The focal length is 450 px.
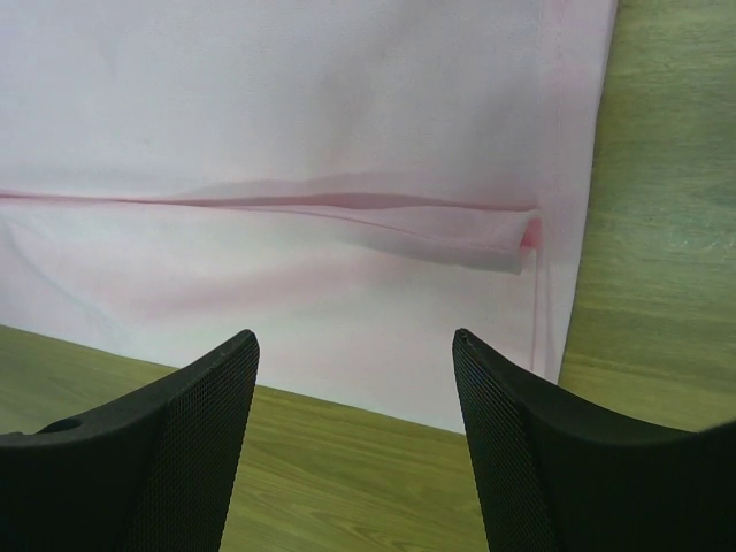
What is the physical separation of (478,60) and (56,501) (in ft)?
0.497

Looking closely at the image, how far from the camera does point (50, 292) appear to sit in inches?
12.61

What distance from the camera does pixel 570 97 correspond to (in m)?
0.140

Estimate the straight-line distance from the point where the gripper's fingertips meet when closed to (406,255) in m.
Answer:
0.056

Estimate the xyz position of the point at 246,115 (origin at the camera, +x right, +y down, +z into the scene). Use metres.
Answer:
(-0.052, -0.068, 0.187)

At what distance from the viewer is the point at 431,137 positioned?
0.533ft

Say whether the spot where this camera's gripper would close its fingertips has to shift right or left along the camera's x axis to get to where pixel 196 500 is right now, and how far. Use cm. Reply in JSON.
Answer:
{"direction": "left", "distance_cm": 3.2}

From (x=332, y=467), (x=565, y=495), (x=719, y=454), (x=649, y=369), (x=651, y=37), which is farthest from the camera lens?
(x=332, y=467)

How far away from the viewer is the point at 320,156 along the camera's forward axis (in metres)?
0.184

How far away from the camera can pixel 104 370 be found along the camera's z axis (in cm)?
35.1

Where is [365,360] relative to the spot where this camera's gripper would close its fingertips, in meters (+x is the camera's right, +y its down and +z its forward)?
(0.003, 0.023, 0.085)

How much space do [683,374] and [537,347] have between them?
0.177ft

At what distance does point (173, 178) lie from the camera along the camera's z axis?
0.220 metres

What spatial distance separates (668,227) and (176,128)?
7.94 inches

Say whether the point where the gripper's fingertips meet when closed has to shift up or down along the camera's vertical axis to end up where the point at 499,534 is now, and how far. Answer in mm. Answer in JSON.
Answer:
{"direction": "down", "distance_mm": 35}

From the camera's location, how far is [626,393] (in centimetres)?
18.6

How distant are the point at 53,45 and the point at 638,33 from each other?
23.9 cm

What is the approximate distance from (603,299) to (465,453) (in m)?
0.119

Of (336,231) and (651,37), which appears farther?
(336,231)

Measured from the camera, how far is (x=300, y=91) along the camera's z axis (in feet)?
0.565

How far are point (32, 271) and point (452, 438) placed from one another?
1.004 ft

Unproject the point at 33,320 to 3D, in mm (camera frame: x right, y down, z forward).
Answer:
(-265, 33, 351)

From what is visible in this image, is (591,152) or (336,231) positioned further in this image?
(336,231)

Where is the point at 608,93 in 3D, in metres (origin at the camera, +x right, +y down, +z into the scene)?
(0.072, -0.056, 0.136)

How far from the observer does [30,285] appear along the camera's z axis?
1.070ft

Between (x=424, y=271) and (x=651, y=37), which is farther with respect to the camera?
(x=424, y=271)

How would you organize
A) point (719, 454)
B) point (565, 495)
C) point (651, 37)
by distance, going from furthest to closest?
point (651, 37) > point (565, 495) > point (719, 454)
